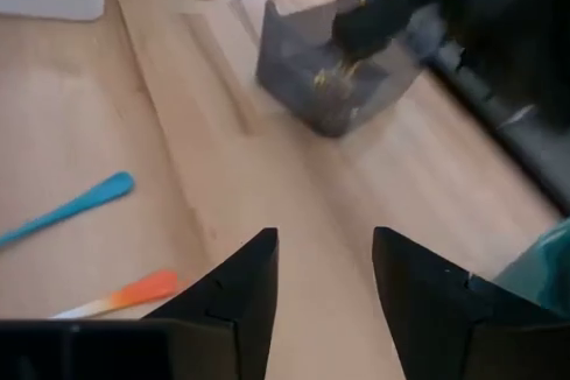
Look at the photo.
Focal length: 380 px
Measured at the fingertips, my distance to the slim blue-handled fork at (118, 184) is 224 mm.
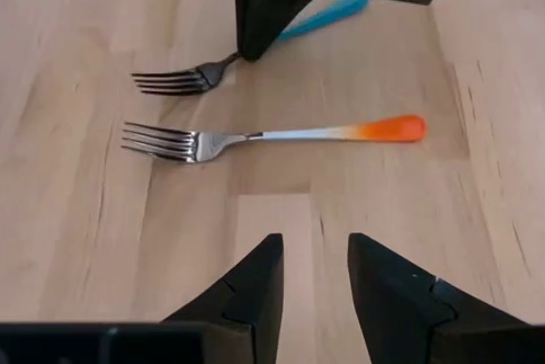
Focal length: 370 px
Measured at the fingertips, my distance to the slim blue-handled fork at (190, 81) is 167 mm.
